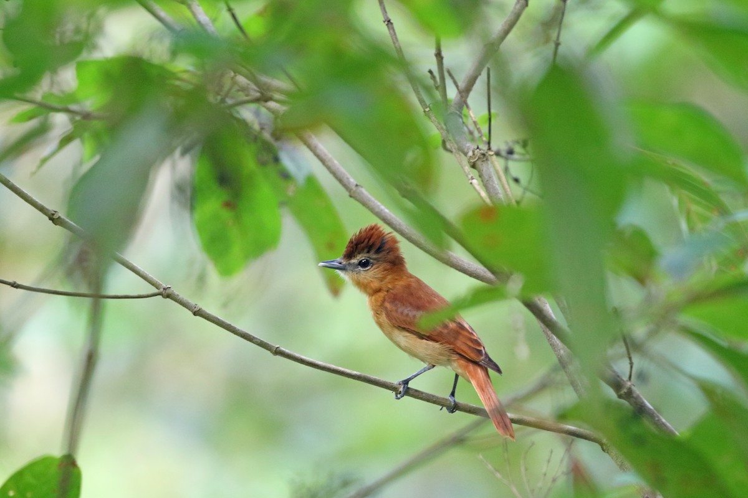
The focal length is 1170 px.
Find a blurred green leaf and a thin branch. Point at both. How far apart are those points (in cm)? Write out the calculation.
Blurred green leaf: pixel (579, 198), depth ≈ 47.3 cm
Thin branch: pixel (85, 375), depth ≈ 50.1 cm
Offset in the image plane ≈ 22.0 cm
Depth offset = 50.1 - 47.3 = 2.8 cm
Straight-line distance = √(offset in the image plane² + depth offset²) = √(22.0² + 2.8²) = 22.2 cm
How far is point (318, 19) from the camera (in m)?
0.513
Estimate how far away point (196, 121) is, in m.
0.507
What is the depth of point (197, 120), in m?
0.507
